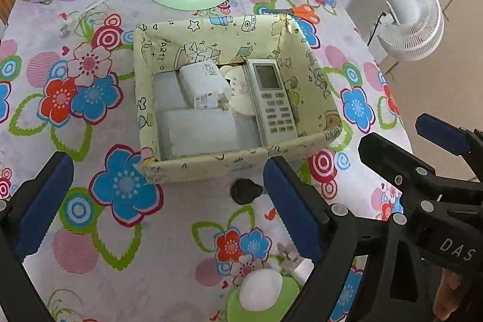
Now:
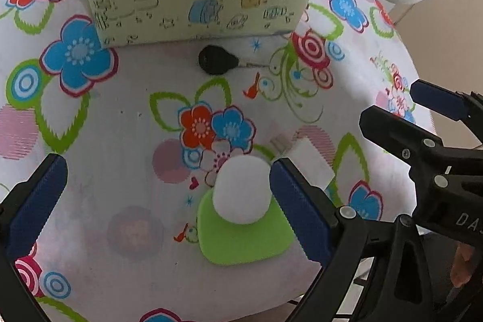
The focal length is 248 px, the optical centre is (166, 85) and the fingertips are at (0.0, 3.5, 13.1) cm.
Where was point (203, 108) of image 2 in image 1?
[234, 232]
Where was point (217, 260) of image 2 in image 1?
out of view
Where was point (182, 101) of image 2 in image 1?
[217, 227]
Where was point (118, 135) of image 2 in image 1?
[167, 256]
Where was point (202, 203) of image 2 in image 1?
[231, 298]
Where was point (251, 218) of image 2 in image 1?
[265, 307]
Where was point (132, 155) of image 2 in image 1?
[179, 270]
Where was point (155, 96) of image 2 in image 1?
[195, 225]
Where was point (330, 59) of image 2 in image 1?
[337, 170]
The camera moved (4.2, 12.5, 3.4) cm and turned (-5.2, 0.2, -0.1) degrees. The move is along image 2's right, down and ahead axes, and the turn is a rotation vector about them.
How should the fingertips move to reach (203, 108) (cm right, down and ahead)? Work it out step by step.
In image 1: (234, 232)
Lens distortion: too large to triangulate
Depth ≈ 22.0 cm
Right of the camera = (x − centre x) × depth / focal length = (203 − 166) × 22.0 / 248 = 3.3 cm
Down from the camera = (y − centre y) × depth / focal length = (108 − 85) × 22.0 / 248 = 2.0 cm
From the fingertips = (right, down, depth) − fingertips = (3.3, 2.0, 22.0) − (0.0, 3.5, 13.1) = (3.3, -1.5, 8.9) cm
Is that point where the fingertips would close? no
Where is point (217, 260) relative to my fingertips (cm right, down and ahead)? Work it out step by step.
In image 1: out of view, so can't triangulate
Depth ≈ 15.9 cm
Right of the camera ≈ 4.0 cm
Down from the camera ≈ 13.9 cm
From the fingertips = (right, down, depth) − fingertips = (4.0, 13.9, 15.9) − (0.0, 3.5, 13.1) = (4.0, 10.4, 2.8) cm
Is that point where the fingertips would close? no
